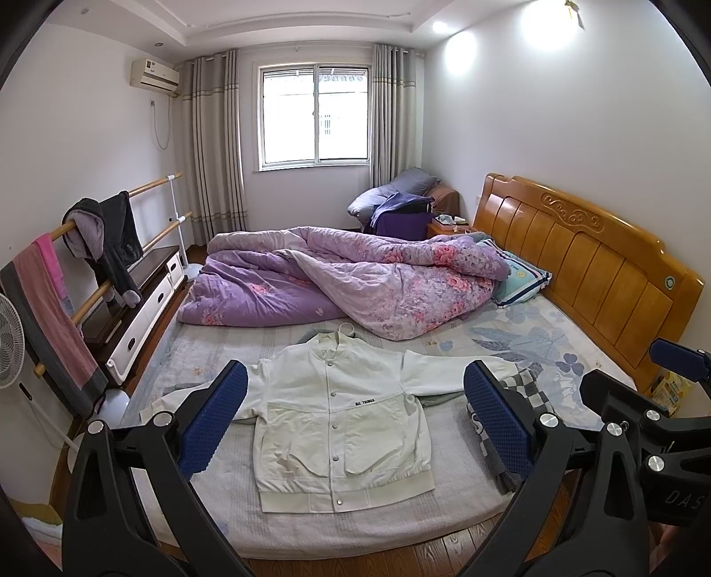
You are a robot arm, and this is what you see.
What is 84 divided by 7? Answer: 12
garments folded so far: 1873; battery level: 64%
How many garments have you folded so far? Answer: I have folded 1873 garments so far.
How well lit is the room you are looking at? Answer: The room is brightly lit, with daylight from the window and ceiling lights that leave glare on the right-hand wall.
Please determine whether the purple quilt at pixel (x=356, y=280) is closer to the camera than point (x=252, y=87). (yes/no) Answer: yes
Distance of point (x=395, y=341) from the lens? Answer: 1.07 meters
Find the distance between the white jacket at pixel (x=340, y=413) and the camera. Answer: 0.75 meters
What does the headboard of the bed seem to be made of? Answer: Wood
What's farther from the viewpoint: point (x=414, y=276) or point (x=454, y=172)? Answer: point (x=454, y=172)
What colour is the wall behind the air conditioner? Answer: White
